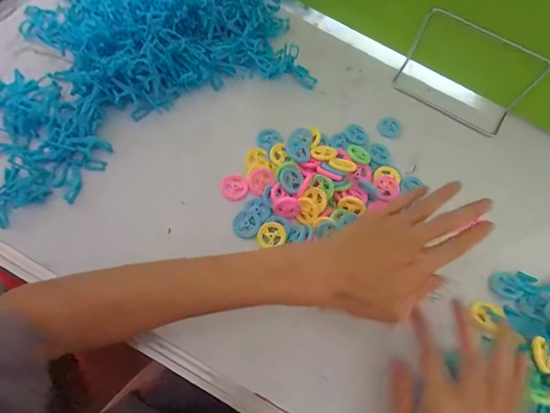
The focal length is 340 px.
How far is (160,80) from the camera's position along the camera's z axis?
0.397 metres

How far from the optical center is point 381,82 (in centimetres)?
44.5

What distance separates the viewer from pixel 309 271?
9.82 inches

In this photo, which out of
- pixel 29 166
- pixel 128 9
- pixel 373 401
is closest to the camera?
pixel 373 401

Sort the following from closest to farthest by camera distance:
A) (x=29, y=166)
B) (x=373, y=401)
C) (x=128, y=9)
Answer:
(x=373, y=401), (x=29, y=166), (x=128, y=9)

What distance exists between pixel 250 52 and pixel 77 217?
0.287 meters

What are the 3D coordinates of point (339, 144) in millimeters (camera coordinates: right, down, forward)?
(78, -74, 400)

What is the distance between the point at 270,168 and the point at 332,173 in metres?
0.071

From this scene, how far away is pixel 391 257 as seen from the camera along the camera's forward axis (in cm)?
26.2

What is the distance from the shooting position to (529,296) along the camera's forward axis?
33.5cm

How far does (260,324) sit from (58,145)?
11.30 inches

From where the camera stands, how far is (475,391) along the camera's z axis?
25.1cm

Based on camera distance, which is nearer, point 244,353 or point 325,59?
point 244,353

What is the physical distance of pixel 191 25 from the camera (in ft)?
1.353

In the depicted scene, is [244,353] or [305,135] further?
[305,135]

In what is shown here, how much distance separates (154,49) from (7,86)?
184 millimetres

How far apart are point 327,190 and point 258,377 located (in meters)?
0.192

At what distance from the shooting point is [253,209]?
1.185ft

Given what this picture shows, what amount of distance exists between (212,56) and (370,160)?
0.227 metres

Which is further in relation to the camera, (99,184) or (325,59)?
(325,59)

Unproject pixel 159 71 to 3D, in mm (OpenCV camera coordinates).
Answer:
(-133, -156, 393)

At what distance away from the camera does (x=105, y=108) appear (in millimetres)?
386

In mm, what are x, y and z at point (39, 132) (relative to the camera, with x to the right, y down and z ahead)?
(-260, -82, 382)
